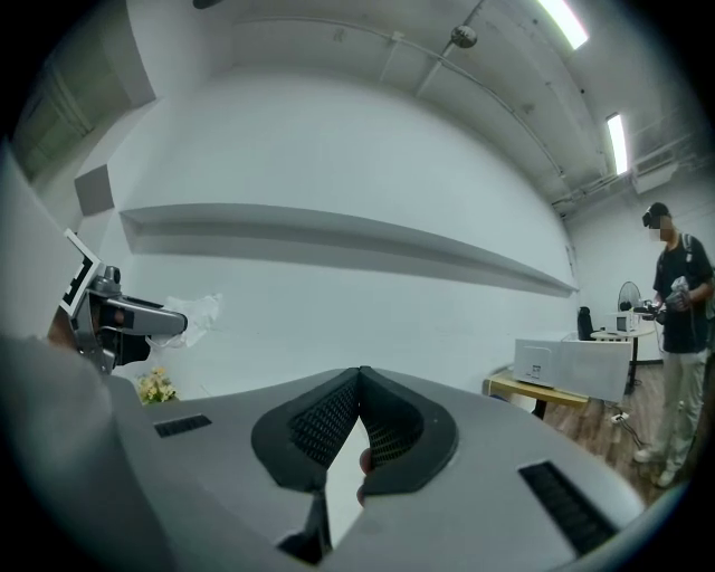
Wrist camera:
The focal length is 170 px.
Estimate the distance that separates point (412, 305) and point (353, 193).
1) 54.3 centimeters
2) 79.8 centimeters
1) 54.3 centimeters

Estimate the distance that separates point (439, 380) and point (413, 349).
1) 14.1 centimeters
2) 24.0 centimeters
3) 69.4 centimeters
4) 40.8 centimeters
2) 24.0 centimeters

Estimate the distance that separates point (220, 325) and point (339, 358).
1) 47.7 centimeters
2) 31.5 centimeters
1) 47.7 centimeters

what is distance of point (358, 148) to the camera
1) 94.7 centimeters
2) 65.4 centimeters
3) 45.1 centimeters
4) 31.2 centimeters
2) 65.4 centimeters

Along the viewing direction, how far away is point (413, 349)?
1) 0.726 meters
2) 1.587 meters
1) 0.726 meters

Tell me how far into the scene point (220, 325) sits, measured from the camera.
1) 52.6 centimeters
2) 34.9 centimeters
1) 52.6 centimeters

